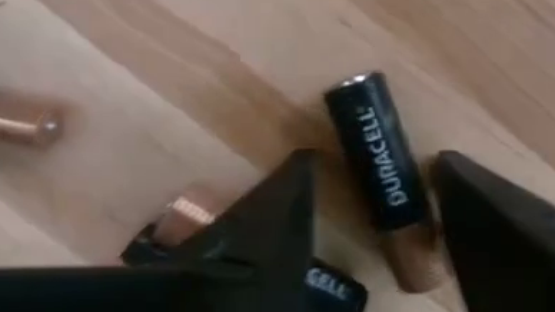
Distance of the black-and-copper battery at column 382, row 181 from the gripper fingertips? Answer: It's 0.7cm.
